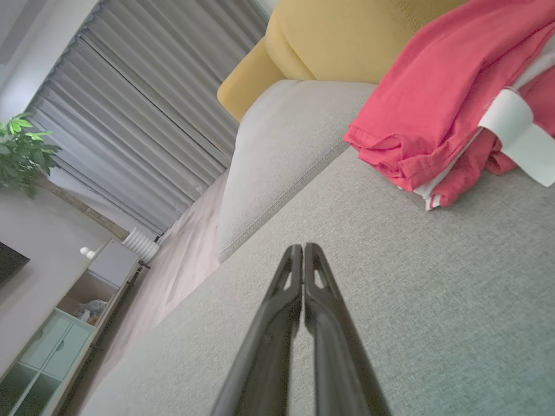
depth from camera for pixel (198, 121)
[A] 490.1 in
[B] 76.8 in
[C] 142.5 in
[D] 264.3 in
[C]
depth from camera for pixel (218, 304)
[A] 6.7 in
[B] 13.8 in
[B]
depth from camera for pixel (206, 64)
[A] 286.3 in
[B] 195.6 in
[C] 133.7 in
[C]
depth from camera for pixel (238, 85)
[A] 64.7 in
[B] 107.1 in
[B]
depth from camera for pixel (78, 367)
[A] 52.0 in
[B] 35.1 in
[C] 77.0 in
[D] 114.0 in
[C]
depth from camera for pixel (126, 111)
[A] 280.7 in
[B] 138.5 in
[B]
